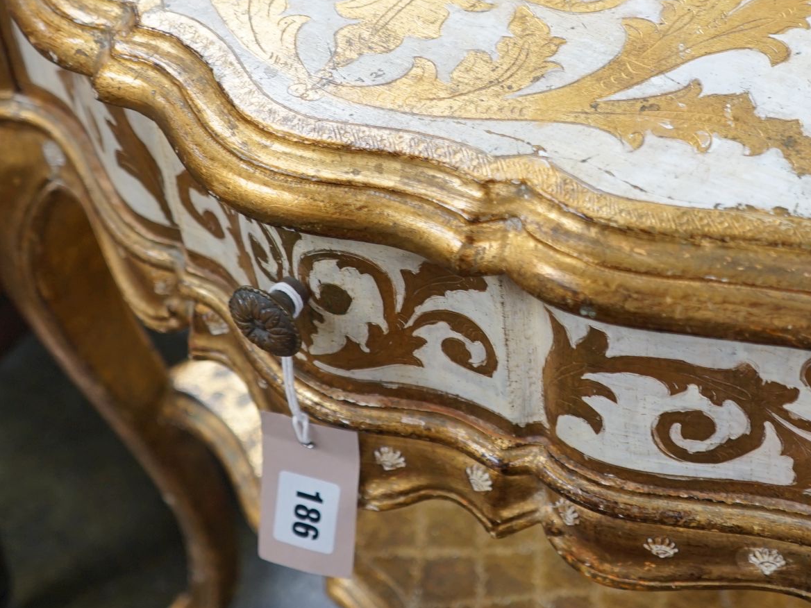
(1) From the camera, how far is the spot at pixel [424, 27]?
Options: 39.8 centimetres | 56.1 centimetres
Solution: 56.1 centimetres
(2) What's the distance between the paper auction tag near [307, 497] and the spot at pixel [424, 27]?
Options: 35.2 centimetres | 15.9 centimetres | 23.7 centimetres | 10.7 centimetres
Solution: 15.9 centimetres
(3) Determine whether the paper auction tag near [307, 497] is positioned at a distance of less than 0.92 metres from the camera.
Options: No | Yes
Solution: Yes
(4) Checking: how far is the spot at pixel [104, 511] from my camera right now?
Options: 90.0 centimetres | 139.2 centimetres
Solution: 90.0 centimetres
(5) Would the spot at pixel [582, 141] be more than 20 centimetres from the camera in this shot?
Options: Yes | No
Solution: Yes
